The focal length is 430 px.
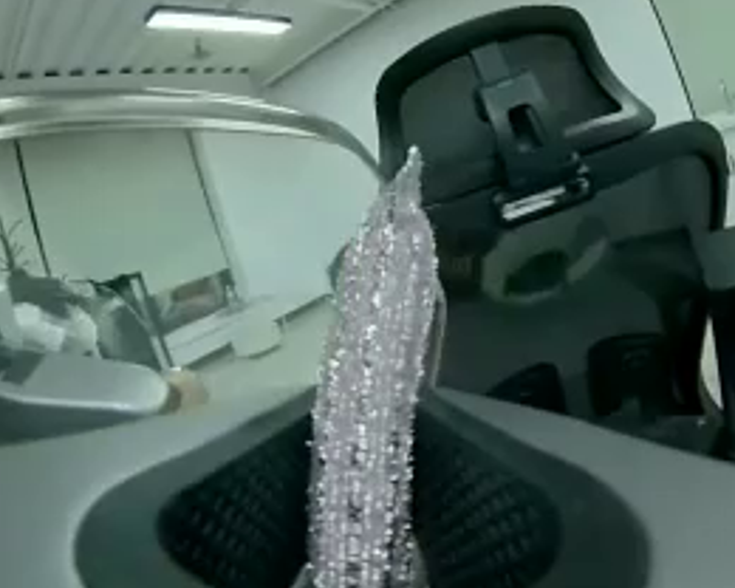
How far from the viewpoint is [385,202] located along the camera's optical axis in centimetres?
10.0

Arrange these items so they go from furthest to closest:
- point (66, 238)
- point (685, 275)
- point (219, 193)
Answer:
point (219, 193), point (66, 238), point (685, 275)

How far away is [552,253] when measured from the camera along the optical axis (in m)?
0.47

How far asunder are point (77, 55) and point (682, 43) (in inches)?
184.95

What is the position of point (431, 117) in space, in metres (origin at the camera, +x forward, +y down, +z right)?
(0.452, -0.199, 0.073)

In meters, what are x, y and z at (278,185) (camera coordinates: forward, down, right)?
(4.588, -1.182, -1.002)

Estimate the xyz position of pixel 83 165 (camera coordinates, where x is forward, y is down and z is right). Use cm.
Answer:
(342.1, -105.8, -264.6)

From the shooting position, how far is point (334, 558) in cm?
9.1

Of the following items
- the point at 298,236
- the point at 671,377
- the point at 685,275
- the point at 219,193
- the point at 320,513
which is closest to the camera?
the point at 320,513

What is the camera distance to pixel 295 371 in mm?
3182

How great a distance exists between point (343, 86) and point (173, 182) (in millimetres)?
1998

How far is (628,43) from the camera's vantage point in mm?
2352

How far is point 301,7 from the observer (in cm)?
313.1

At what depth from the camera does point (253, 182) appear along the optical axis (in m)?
4.41

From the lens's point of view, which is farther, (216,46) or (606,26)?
(216,46)

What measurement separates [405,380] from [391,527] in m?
0.03

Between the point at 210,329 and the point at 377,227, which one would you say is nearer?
the point at 377,227

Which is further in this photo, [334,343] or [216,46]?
[216,46]

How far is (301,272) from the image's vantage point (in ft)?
15.49

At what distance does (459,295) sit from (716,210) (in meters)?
0.34

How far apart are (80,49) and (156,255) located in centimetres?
201.3

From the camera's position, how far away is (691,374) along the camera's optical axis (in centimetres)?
55.5

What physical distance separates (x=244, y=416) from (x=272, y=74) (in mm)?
4940
